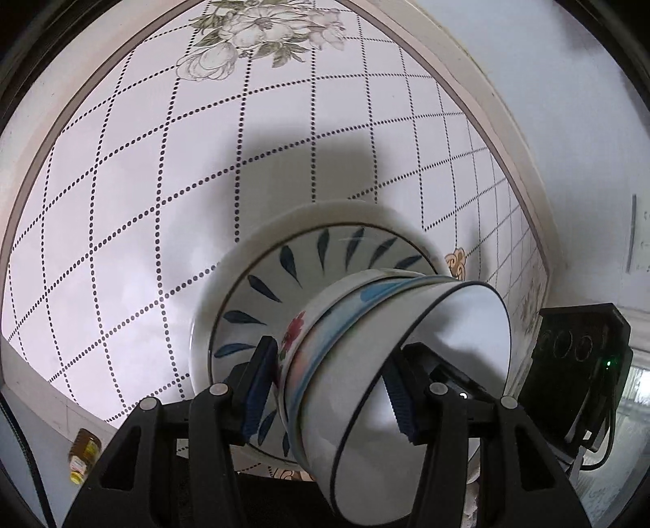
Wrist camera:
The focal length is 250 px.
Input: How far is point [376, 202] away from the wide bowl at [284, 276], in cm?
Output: approximately 12.0 cm
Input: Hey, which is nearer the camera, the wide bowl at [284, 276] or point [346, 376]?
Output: point [346, 376]
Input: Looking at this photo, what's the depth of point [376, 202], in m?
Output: approximately 0.225 m
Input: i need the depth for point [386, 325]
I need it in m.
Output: approximately 0.086 m
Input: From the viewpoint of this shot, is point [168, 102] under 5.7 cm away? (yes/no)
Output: no
